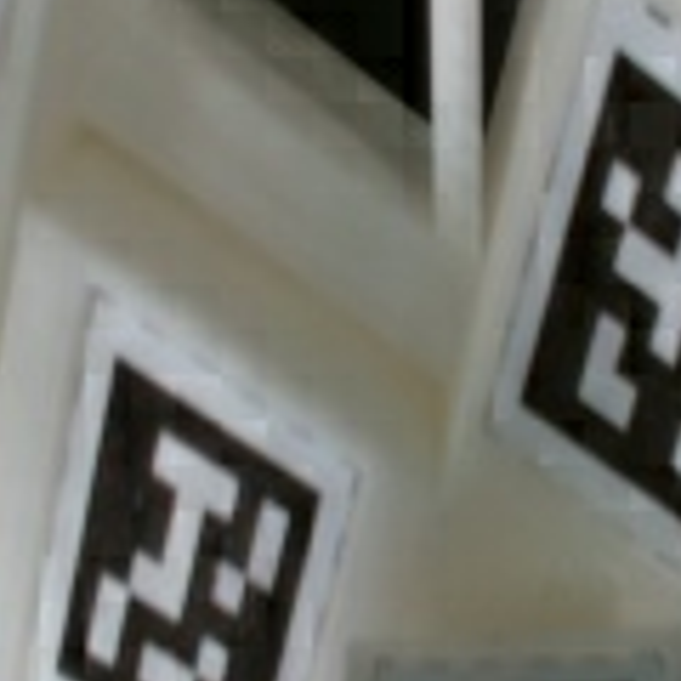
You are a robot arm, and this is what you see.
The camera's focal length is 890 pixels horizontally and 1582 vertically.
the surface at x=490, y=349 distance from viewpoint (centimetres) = 8.1
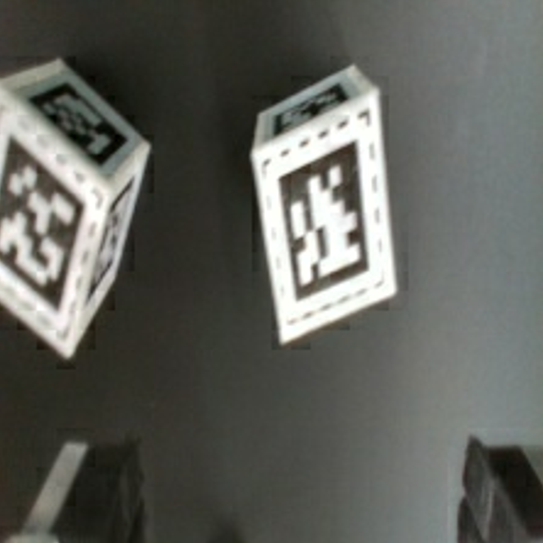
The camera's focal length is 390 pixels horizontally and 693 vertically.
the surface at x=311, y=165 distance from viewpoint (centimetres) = 9.5
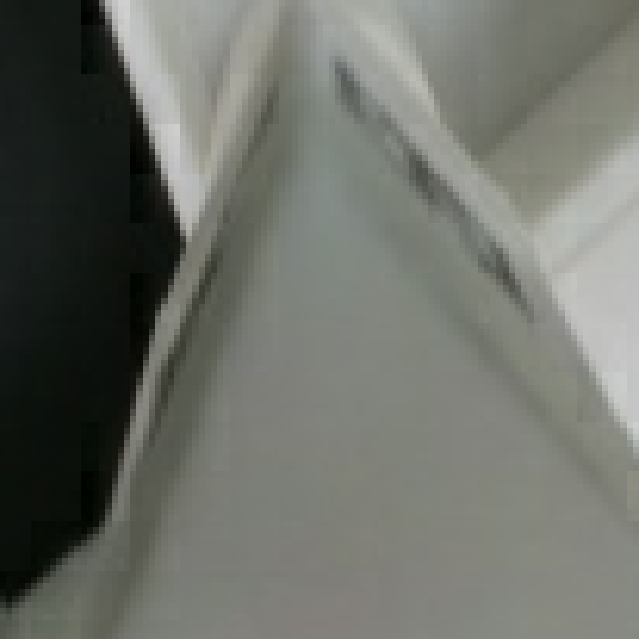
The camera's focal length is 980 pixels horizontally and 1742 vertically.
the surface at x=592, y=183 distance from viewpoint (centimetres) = 12.7
